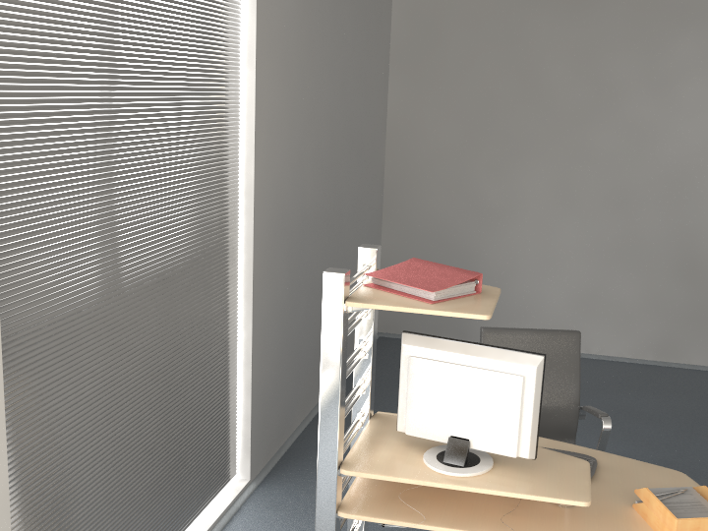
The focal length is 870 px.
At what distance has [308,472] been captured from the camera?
16.2ft

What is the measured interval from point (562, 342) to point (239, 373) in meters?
1.68

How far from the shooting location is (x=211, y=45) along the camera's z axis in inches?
155

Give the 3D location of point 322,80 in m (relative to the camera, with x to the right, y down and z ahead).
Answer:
(-0.19, -1.13, 5.37)

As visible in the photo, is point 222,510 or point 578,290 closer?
point 222,510

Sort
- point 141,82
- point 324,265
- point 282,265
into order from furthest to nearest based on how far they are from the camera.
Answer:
point 324,265
point 282,265
point 141,82

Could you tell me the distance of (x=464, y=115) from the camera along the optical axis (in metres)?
7.12

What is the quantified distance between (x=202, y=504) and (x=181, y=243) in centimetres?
135

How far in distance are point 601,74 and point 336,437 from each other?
484cm

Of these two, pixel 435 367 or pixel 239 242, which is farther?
pixel 239 242

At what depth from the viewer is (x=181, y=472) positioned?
3.99m

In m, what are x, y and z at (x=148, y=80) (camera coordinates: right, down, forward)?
(-0.78, -0.70, 3.38)

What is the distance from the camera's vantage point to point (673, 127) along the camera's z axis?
22.1 ft

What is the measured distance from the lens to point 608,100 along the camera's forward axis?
6.82 meters

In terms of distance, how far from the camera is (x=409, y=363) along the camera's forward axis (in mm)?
3045

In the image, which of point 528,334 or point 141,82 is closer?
point 141,82

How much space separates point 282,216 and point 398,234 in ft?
8.86

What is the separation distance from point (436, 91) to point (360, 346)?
4.29 m

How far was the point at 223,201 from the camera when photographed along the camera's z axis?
13.8ft

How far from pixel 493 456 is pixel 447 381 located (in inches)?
13.4

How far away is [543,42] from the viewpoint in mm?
6858

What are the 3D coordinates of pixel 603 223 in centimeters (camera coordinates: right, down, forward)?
(203, -34, 700)

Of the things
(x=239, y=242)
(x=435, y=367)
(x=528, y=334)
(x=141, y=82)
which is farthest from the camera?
(x=239, y=242)
